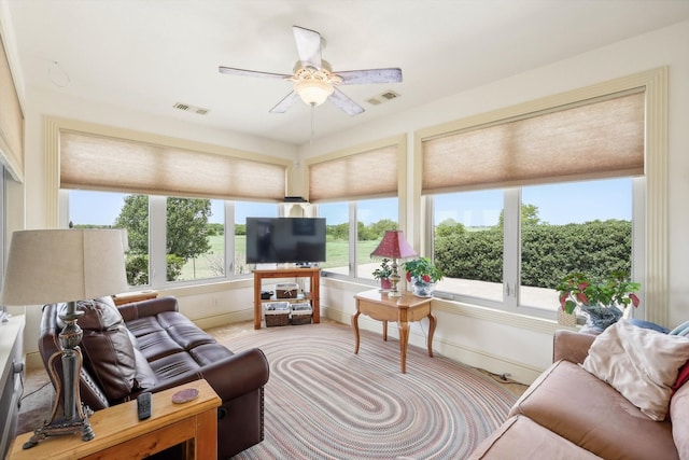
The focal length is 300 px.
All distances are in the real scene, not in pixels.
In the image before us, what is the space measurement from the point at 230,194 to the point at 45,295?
3403 millimetres

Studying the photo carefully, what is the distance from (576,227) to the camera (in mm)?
2527

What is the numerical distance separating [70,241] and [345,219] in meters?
3.59

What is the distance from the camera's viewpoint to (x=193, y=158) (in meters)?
3.95

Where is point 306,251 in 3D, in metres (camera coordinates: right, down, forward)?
(-0.55, 0.31, 4.34)

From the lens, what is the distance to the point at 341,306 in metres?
4.36

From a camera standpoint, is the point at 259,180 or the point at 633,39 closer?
the point at 633,39

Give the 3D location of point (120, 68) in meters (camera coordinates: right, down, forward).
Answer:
(-1.88, -1.36, 2.54)

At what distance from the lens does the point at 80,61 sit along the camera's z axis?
2.45 meters

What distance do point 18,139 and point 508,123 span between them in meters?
4.22

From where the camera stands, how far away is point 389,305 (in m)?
2.85

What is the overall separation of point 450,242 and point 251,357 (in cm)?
241

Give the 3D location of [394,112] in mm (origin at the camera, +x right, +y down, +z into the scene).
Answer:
(594, -1393, 3596)

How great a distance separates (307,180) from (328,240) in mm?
1034

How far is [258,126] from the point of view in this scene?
4.04m

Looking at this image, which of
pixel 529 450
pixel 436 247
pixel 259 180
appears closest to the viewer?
pixel 529 450

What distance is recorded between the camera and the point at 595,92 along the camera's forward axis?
2295 mm

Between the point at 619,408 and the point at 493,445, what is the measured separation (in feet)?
2.42

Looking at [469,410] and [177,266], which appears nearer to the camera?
[469,410]

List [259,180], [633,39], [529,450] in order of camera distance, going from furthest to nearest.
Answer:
[259,180] → [633,39] → [529,450]

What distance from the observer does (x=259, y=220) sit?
13.7 ft

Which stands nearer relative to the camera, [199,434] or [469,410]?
[199,434]

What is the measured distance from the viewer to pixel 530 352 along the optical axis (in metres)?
2.60
